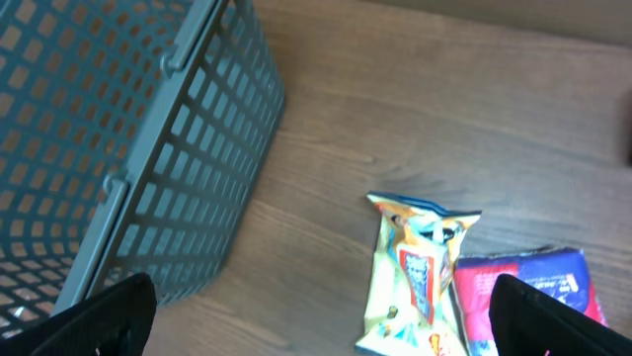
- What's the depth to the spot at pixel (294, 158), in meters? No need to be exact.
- 0.50 m.
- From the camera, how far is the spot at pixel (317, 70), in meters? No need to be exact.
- 0.53 m.
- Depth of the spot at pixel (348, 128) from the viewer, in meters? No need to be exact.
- 0.49 m.
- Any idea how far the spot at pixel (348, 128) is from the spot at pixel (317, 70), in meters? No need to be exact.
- 0.12 m.
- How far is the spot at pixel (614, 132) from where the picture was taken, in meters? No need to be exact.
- 0.41 m.
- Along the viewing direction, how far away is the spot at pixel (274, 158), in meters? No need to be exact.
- 0.51 m.
